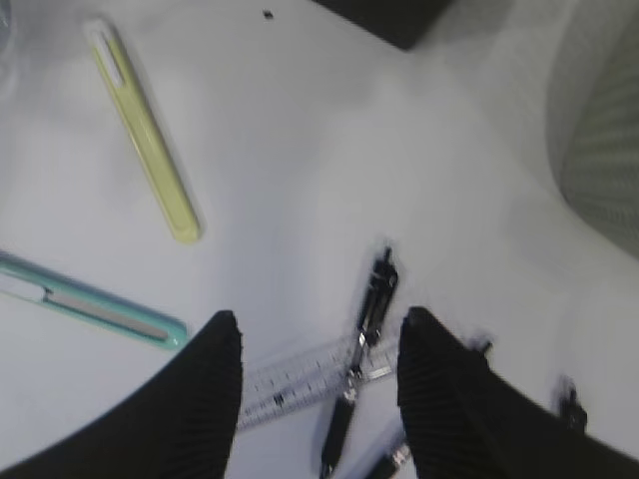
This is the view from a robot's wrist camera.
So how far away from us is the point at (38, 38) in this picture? Depth: 11.0 inches.
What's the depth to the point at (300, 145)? I'd say 11.5 inches.
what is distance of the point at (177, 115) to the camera It's roughly 11.3 inches from the lens.
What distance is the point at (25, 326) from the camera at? 11.5 inches.
